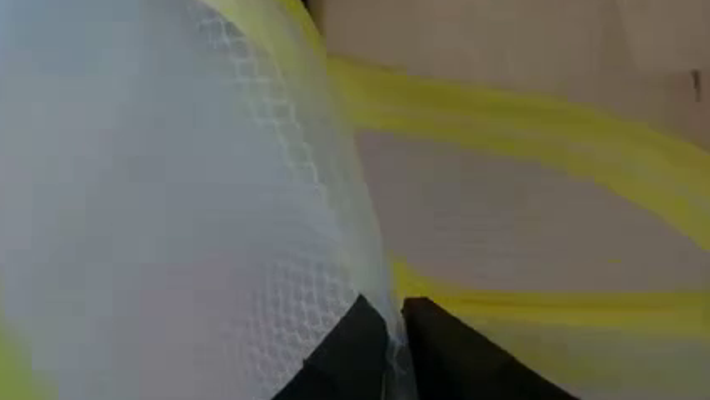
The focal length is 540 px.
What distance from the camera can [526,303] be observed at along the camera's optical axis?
205 millimetres

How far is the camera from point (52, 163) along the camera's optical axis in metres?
0.263

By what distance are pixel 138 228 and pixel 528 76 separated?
183mm

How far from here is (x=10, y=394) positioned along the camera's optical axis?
230 mm

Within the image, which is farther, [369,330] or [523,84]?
[523,84]

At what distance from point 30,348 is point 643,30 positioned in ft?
0.991

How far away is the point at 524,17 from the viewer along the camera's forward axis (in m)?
0.246

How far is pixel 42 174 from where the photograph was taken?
26.4 cm

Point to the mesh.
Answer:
(141, 201)

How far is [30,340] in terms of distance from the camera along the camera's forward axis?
238mm

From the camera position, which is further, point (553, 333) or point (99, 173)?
point (99, 173)

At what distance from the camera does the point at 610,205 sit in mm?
211

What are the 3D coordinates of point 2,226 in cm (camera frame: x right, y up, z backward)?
(-17.7, -1.3, -26.2)

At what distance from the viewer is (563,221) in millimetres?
212

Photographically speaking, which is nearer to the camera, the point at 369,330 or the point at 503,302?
the point at 369,330

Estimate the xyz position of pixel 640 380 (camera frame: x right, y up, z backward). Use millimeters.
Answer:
(100, -63, -190)

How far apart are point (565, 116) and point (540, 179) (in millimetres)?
30

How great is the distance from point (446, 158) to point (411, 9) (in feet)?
0.259
